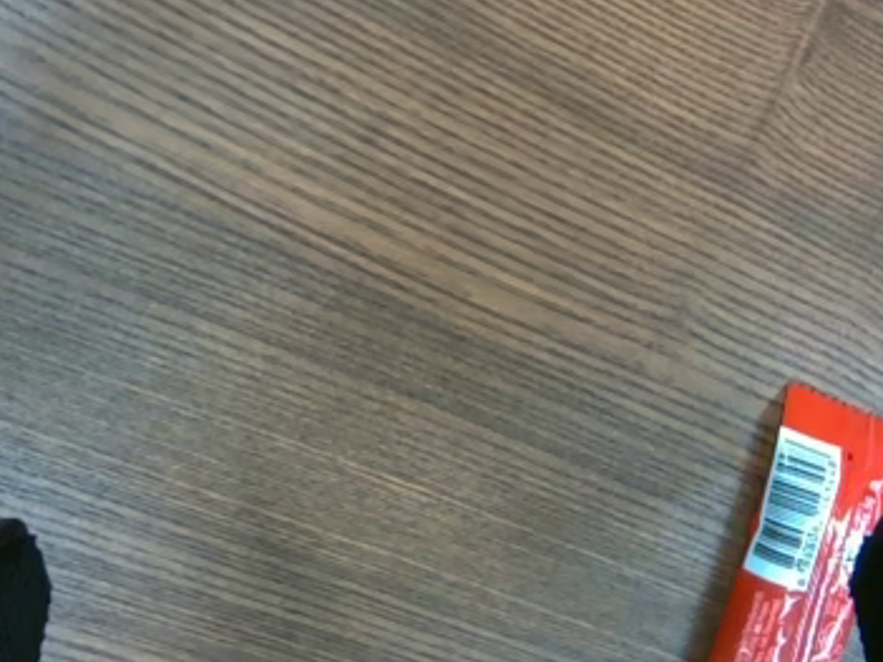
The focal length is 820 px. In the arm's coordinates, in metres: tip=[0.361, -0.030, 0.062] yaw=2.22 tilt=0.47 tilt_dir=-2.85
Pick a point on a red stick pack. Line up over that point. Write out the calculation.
Red stick pack: at (846, 451)
Going straight down, the gripper lands at: (388, 432)
Error right in the picture ≈ 0.102 m
Error up in the picture ≈ -0.007 m
Picture right, in the arm's axes = (cos(yaw), sin(yaw)) = (cos(2.22), sin(2.22)) = (-0.605, 0.797)
Picture up, in the arm's axes = (-sin(yaw), cos(yaw)) = (-0.797, -0.605)
Move = error right · picture right + error up · picture up = 0.102 · (-0.605, 0.797) + (-0.007) · (-0.797, -0.605) = (-0.056, 0.086) m
Goal = tip + move = (0.361, -0.030) + (-0.056, 0.086) = (0.305, 0.056) m
Distance to move = √((-0.056)² + 0.086²) = 0.103 m
Lined up before moving (within 0.02 m)? 0.103 ≥ 0.02, so no
